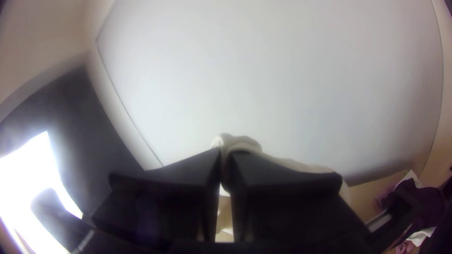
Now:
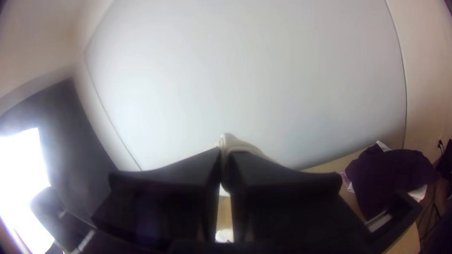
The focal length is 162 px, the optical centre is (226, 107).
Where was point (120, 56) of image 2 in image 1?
[138, 45]
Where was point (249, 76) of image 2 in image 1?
[302, 86]
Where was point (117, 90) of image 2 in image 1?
[135, 83]
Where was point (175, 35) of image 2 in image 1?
[210, 25]
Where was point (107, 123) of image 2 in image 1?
[123, 115]
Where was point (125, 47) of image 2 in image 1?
[143, 36]
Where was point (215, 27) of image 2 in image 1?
[265, 21]
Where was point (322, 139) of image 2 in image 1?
[360, 156]
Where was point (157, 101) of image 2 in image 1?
[184, 100]
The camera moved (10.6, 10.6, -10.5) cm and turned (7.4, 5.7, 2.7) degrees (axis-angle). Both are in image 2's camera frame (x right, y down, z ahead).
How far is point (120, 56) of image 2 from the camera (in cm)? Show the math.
Same point in image 1: (138, 45)
Lens distortion: too large to triangulate
Estimated depth ≈ 80.1 cm
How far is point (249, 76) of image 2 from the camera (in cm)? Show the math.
Same point in image 1: (302, 86)
Lens distortion: too large to triangulate
Estimated depth ≈ 61.7 cm
